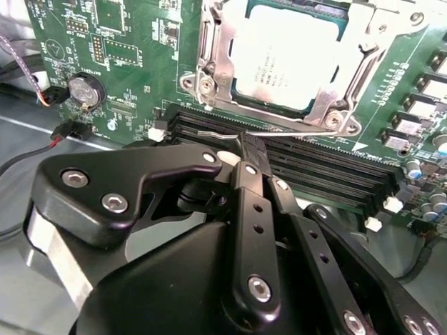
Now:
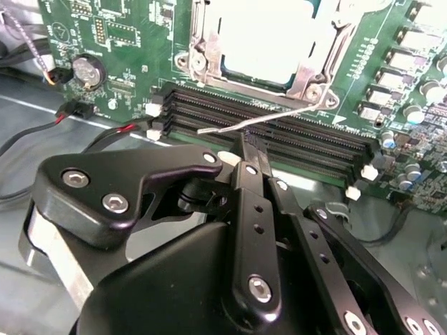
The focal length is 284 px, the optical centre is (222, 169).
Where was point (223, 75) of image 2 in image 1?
[233, 99]
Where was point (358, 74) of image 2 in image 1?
[384, 100]
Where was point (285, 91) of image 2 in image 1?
[302, 117]
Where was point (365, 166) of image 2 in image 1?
[389, 198]
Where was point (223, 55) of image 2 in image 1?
[234, 78]
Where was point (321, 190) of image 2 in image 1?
[337, 216]
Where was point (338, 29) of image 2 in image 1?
[365, 53]
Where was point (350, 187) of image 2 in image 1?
[370, 218]
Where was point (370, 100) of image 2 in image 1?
[397, 129]
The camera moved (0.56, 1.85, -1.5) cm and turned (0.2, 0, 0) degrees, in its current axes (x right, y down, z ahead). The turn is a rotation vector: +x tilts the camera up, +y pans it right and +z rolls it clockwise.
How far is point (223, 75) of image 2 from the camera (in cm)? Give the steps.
Same point in image 1: (233, 99)
Lens distortion: small
Corrected for the turn = (233, 99) rotated by (-0.2, 0, 0) degrees = (233, 100)
Shift in y = 100 − 75 = 25 px
Pixels from centre = 100 − 169 = -69 px
Depth = (focal length × move down − pixels from centre × move ahead) ÷ shift = (284 × 1.85 − (-69) × (-1.5)) ÷ 25 = (525.4 − 103.5) ÷ 25 = 421.9 ÷ 25 = 16.9 cm
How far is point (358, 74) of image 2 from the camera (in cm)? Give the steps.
Same point in image 1: (384, 100)
Lens distortion: small
Corrected for the turn = (384, 100) rotated by (-0.2, 0, 0) degrees = (384, 101)
Shift in y = 101 − 74 = 27 px
Pixels from centre = 101 − 169 = -68 px
Depth = (focal length × move down − pixels from centre × move ahead) ÷ shift = (284 × 1.85 − (-68) × (-1.5)) ÷ 27 = (525.4 − 102) ÷ 27 = 423.4 ÷ 27 = 15.7 cm
